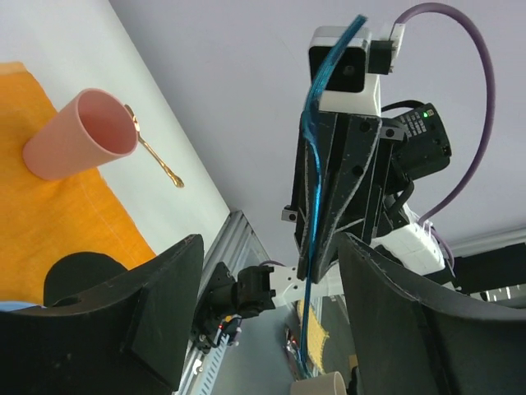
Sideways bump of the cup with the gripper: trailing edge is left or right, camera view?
Right.
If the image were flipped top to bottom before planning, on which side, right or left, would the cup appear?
Left.
